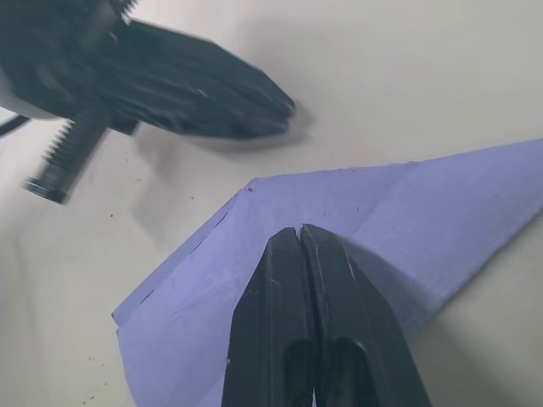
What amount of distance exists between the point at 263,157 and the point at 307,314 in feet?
0.253

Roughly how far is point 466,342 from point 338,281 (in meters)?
0.036

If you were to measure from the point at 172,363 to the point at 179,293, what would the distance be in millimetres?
22

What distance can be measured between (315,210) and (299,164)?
0.022m

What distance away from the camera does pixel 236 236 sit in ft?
0.378

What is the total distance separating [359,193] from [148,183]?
10.7 cm

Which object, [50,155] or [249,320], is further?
[50,155]

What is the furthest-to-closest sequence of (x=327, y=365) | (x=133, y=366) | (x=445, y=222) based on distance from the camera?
(x=133, y=366) > (x=445, y=222) > (x=327, y=365)

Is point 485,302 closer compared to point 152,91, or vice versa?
point 485,302

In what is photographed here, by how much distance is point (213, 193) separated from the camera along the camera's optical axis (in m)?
0.135

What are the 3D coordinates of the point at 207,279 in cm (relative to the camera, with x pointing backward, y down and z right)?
(-11.2, 2.7, -2.1)

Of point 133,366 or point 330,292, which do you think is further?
point 133,366

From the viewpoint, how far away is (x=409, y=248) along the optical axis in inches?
3.45

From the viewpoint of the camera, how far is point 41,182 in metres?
0.124

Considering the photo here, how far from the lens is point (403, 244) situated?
3.49 inches

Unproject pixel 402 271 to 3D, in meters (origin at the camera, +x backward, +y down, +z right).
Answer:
(-0.086, 0.018, 0.034)

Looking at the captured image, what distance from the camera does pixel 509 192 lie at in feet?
0.262

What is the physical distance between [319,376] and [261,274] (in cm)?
2.3

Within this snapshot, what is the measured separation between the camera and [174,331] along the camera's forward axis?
11.1 centimetres

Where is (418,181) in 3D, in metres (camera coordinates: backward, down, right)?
(-0.094, -0.006, 0.042)

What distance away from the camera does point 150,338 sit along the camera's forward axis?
115mm

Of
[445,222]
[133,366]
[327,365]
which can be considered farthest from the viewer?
[133,366]

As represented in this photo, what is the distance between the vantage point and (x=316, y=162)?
4.56 inches
